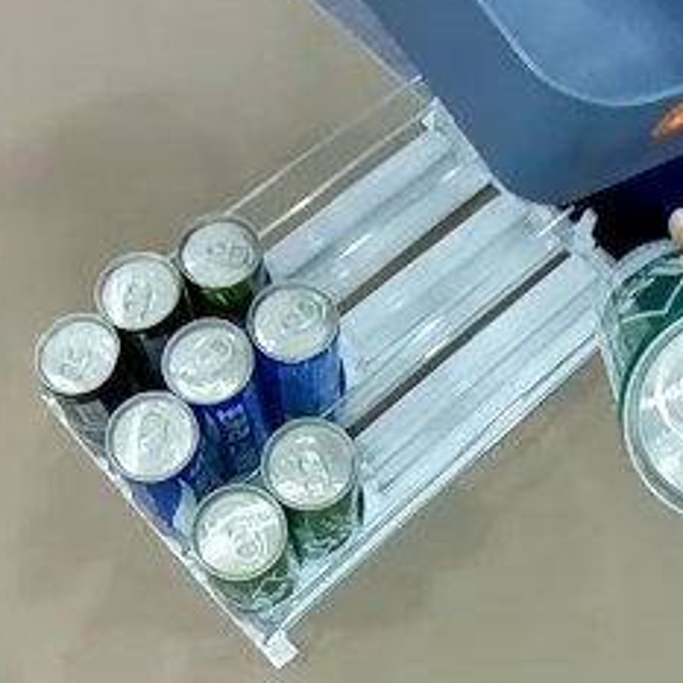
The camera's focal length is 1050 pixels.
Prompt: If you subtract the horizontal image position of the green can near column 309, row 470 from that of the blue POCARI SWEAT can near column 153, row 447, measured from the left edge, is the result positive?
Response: no

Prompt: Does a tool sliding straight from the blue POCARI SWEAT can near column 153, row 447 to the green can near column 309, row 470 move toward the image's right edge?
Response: yes

